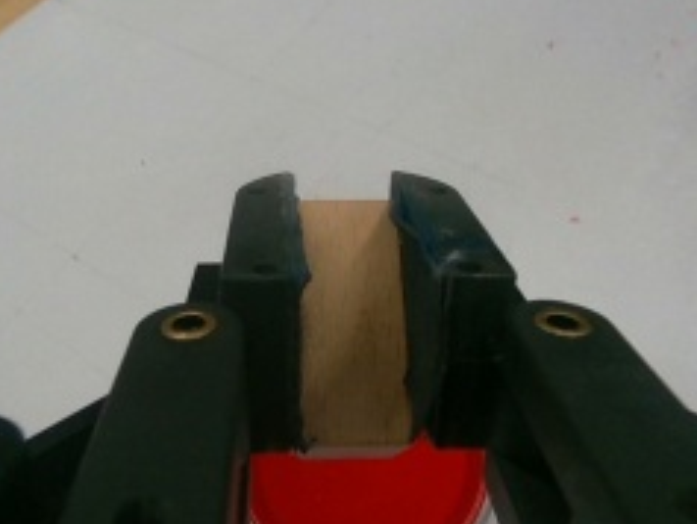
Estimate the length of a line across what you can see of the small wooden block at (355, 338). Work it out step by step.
Actual span ≈ 3.7 cm
Endpoints: (355, 201), (355, 445)
Span in pixels = 445 - 201 = 244 px
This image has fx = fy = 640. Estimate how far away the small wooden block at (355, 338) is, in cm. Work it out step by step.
Distance from the camera = focal length · actual span / span in pixels = 640 · 3.7 / 244 = 9.7 cm
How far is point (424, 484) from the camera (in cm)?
18.3
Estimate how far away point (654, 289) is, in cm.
22.2
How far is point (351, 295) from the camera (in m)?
0.096
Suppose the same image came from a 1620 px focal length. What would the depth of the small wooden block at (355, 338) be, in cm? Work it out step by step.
Distance from the camera = focal length · actual span / span in pixels = 1620 · 3.7 / 244 = 24.6 cm
